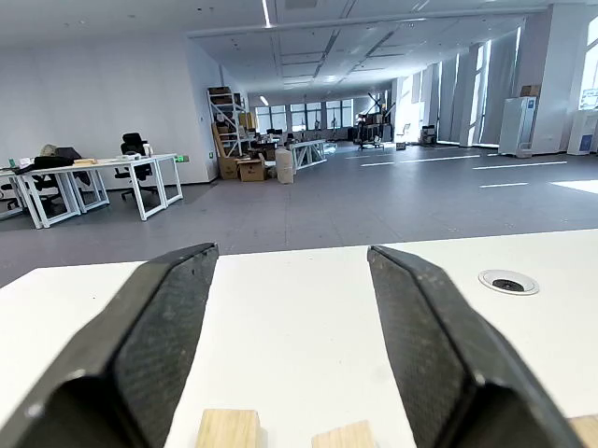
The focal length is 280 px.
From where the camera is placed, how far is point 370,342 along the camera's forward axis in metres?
0.262

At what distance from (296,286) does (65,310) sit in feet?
0.938

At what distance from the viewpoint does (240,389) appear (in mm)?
225

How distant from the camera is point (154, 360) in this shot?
6.1 centimetres

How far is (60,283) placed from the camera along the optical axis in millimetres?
418

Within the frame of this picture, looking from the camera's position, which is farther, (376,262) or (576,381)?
(576,381)

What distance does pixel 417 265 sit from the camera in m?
0.073

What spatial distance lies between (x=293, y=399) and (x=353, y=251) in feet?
0.893

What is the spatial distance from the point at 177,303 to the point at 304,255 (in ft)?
1.243

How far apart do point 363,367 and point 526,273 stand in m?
0.266

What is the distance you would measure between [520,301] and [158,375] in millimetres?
362

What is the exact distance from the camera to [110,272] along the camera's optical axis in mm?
441

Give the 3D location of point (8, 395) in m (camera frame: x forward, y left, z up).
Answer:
(0.231, 0.244, -0.132)

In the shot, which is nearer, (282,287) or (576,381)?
(576,381)

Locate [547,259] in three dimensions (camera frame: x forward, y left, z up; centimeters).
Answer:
(37.9, -33.2, -2.9)

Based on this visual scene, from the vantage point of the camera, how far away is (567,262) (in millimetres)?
367

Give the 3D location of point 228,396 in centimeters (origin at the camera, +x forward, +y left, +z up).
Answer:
(22.0, 5.5, -12.2)

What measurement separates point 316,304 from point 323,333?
0.049 meters

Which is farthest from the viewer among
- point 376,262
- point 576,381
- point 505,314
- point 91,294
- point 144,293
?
point 91,294

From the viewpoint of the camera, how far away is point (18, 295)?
0.391 meters

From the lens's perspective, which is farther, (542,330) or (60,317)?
(60,317)

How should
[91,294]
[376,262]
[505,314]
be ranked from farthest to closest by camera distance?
[91,294] → [505,314] → [376,262]

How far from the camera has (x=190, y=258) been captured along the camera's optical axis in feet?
0.263
